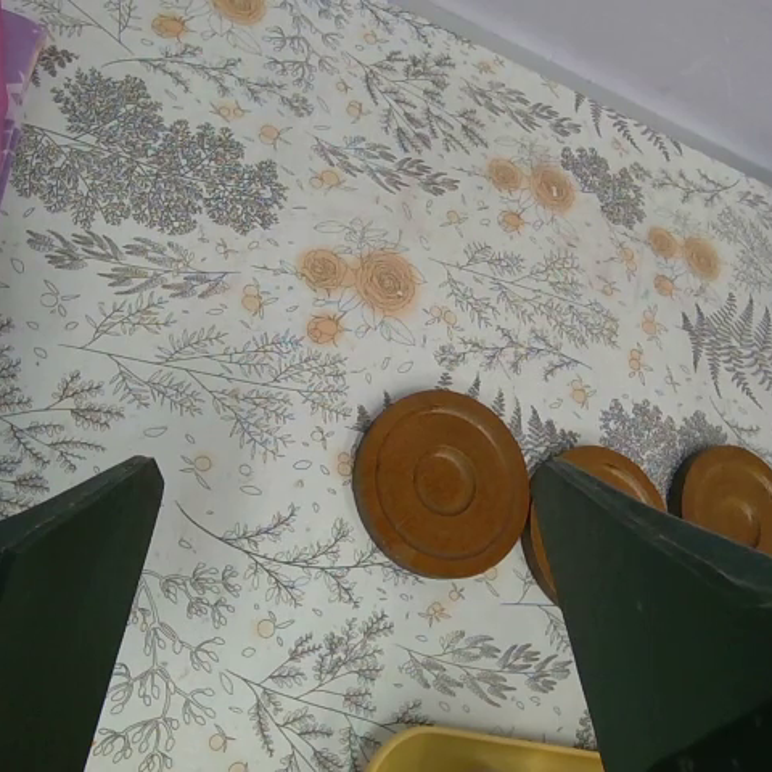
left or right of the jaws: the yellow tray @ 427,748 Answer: My answer: right.
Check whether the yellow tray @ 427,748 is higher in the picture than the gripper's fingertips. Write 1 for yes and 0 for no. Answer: 0.
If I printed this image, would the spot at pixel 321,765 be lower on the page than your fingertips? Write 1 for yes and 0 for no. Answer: 1.
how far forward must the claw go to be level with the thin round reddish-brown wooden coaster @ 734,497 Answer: Something like 14.2 cm.
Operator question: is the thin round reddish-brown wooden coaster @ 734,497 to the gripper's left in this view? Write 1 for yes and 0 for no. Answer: 0
